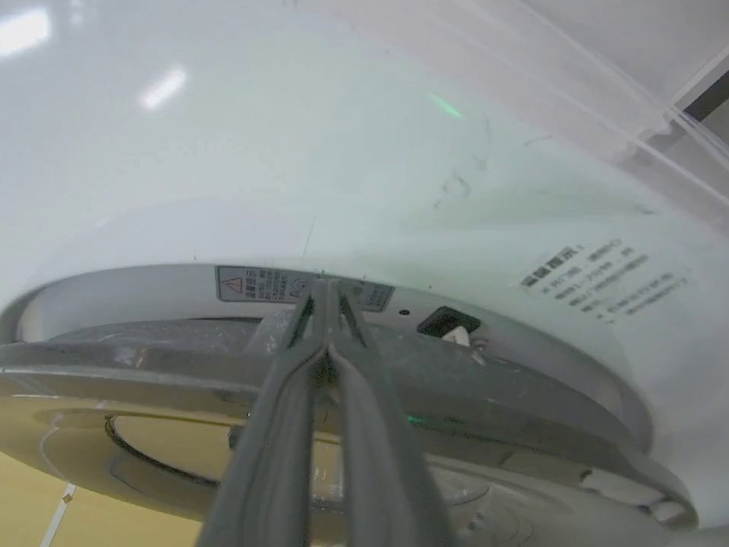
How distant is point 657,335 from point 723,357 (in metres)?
0.039

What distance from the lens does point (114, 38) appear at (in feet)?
0.252

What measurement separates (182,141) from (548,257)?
11.6 centimetres

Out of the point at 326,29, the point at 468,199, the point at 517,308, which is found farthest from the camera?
the point at 517,308

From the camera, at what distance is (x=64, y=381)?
0.116m

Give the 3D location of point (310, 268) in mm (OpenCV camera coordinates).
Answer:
(-19, -2, 133)

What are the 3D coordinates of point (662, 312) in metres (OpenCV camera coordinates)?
(0.107, 0.014, 0.144)

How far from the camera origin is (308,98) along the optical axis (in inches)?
3.45

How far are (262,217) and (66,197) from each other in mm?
67

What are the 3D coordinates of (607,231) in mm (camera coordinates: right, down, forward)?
(71, -12, 117)

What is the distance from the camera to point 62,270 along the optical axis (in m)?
0.142

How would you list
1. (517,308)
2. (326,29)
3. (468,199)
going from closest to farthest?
1. (326,29)
2. (468,199)
3. (517,308)

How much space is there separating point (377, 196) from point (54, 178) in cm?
10.2

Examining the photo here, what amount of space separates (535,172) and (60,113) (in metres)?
0.128

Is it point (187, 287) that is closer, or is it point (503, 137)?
point (503, 137)

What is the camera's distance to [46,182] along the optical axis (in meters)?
0.108

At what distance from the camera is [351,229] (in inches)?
4.66

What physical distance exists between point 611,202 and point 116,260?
6.53 inches

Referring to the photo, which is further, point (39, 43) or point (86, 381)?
point (86, 381)

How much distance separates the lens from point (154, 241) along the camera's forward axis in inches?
4.94

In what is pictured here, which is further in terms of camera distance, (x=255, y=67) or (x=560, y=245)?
(x=560, y=245)

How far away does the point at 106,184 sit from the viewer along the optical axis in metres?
0.107

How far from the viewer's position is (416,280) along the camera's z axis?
13.5 cm
